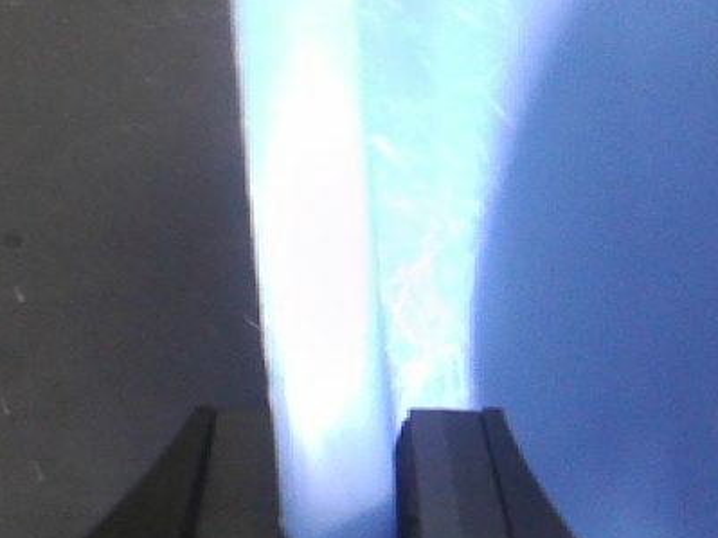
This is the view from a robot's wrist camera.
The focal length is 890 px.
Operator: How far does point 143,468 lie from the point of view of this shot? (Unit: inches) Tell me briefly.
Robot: In this image, the depth of point 143,468 is roughly 9.5 in.
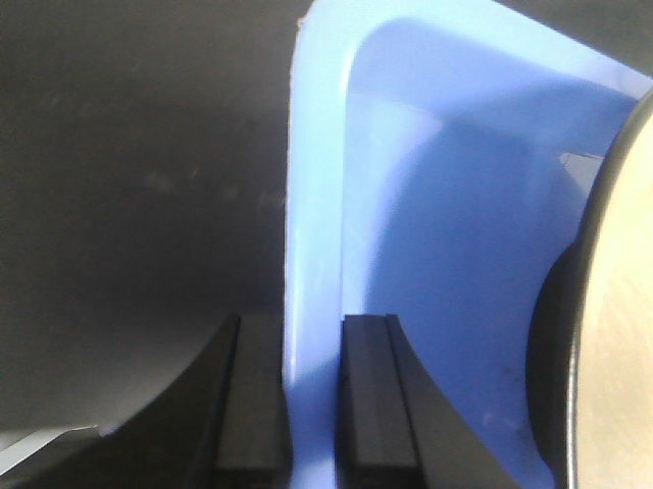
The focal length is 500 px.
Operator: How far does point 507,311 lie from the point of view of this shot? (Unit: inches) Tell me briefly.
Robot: In this image, the depth of point 507,311 is roughly 8.5 in.
